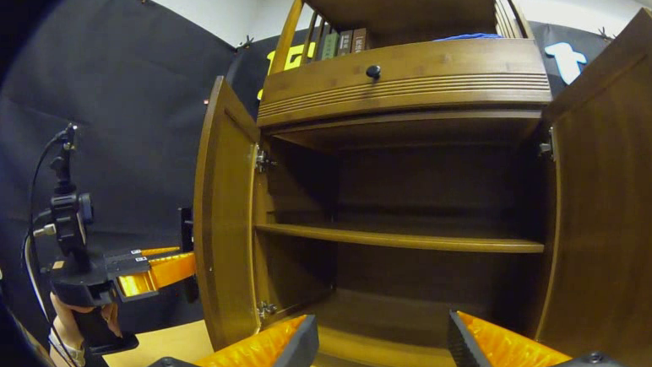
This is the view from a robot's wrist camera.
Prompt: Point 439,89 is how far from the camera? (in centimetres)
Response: 37.4

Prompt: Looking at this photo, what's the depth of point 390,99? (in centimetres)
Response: 41.6

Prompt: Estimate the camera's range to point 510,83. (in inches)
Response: 12.3

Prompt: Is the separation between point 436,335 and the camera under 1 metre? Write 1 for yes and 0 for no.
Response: 1

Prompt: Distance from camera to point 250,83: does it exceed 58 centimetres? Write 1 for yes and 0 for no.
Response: 1

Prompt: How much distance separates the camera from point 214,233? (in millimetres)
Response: 347

